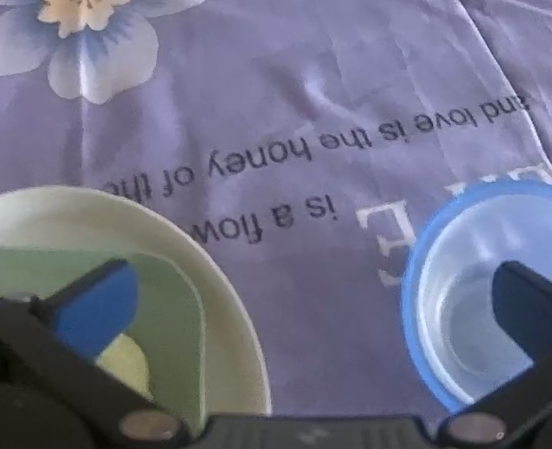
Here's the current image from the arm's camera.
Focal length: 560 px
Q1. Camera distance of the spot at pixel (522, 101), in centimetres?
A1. 28.3 cm

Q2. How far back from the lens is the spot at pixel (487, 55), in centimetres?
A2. 29.9 cm

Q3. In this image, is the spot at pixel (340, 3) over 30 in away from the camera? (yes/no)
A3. no

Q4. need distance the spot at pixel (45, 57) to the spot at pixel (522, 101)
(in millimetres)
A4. 278 mm

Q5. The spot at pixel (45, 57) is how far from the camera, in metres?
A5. 0.298 m

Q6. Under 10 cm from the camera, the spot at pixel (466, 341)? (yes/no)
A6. no

